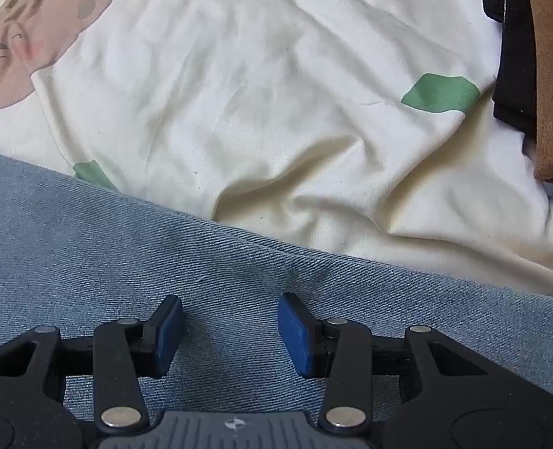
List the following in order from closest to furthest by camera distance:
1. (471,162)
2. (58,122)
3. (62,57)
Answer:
(471,162) → (58,122) → (62,57)

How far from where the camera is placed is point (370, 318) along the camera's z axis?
0.497ft

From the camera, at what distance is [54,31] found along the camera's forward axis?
0.908 feet

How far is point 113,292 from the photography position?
160 mm

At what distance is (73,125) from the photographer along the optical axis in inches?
8.54

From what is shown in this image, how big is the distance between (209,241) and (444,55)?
0.194 m

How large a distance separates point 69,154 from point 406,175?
0.189 metres

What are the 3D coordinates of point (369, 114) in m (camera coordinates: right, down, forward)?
(0.052, -0.060, 0.201)

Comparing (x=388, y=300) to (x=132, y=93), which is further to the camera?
(x=132, y=93)

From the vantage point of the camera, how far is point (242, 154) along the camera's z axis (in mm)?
190

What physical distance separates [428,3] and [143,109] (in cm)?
23.2

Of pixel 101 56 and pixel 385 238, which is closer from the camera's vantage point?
pixel 385 238

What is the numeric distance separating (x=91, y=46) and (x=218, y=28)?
0.107 metres

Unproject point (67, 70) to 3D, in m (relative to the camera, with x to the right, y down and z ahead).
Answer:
(-0.160, -0.120, 0.246)

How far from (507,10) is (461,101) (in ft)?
0.209

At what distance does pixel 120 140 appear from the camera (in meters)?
0.206

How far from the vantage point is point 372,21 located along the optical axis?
237 millimetres

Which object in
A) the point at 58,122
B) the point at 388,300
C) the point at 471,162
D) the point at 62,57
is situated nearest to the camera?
the point at 388,300

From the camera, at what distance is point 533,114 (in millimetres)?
160

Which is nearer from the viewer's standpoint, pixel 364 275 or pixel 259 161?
pixel 364 275

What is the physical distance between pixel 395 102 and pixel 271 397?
0.549 ft

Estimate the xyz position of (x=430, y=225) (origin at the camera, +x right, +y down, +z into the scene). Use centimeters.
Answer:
(7.0, 0.0, 16.4)

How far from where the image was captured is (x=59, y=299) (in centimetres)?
15.8
